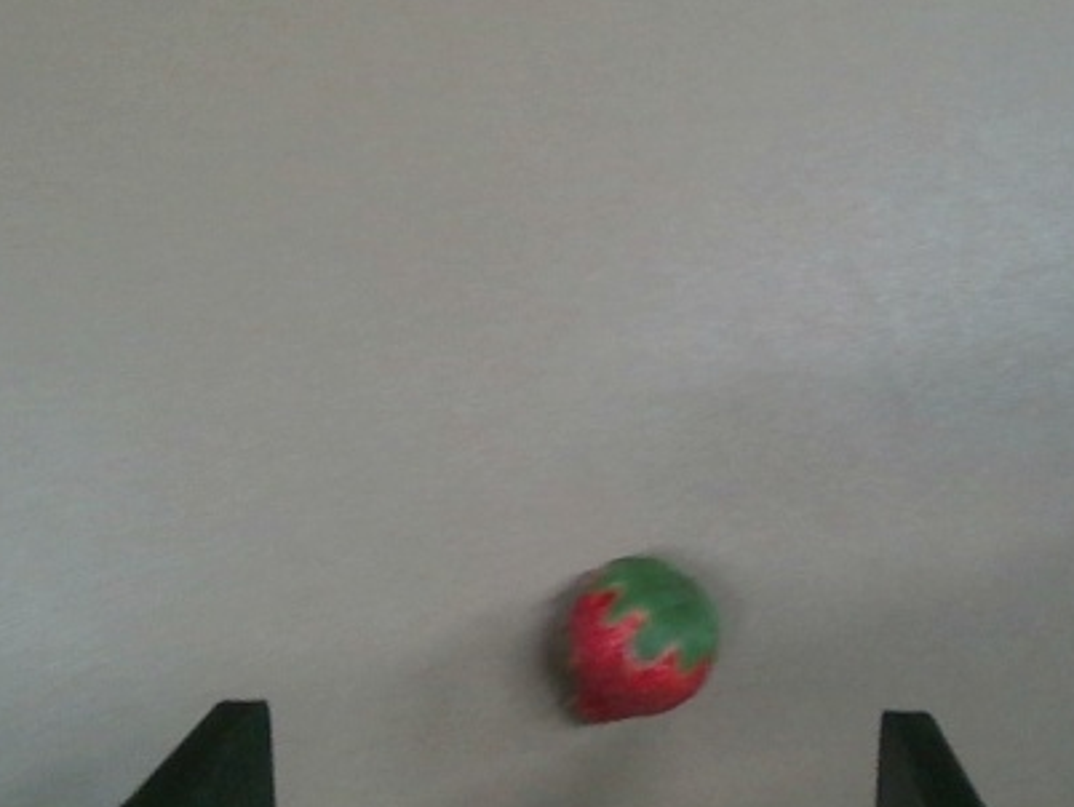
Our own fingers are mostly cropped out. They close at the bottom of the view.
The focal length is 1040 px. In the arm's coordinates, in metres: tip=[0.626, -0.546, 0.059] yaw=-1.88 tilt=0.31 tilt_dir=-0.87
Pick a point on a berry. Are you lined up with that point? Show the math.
Berry: at (642, 637)
Spot straight below the gripper: (549, 713)
Gap right in the image ~ 0.016 m
Gap up in the image ~ 0.018 m
Image right, in the arm's axes = (cos(yaw), sin(yaw)) = (cos(-1.88), sin(-1.88)) = (-0.304, -0.953)
Image up, in the arm's axes = (-sin(yaw), cos(yaw)) = (0.953, -0.304)
Move = gap right * image right + gap up * image up = 0.016 * (-0.304, -0.953) + 0.018 * (0.953, -0.304) = (0.012, -0.021) m
New position = tip + move = (0.626, -0.546) + (0.012, -0.021) = (0.638, -0.567) m
Length of the move = sqrt(0.012**2 + (-0.021)**2) = 0.024 m
Lined up (within 0.02 m)? 0.024 >= 0.02, so no
